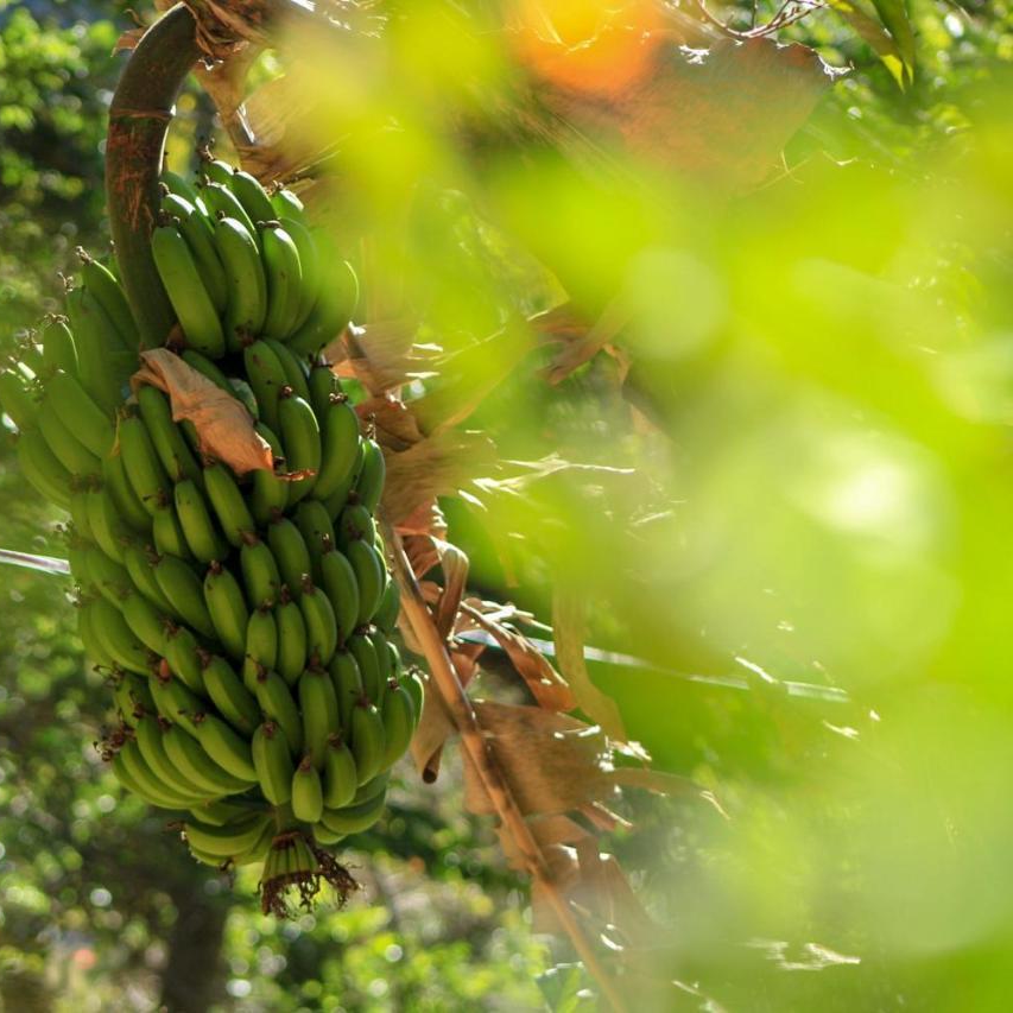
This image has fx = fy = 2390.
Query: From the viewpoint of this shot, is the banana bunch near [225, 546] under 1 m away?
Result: Nope
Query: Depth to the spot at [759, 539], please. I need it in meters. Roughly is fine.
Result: 1.5 m
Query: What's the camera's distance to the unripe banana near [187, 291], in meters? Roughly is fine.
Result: 2.4 m
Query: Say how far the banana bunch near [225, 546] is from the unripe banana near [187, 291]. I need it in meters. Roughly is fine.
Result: 0.3 m
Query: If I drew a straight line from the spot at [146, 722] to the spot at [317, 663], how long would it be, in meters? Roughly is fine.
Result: 0.2 m
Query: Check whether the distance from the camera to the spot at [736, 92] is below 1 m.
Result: Nope
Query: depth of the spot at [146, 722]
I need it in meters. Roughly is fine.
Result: 2.5 m
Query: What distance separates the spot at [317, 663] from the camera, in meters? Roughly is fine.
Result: 2.4 m
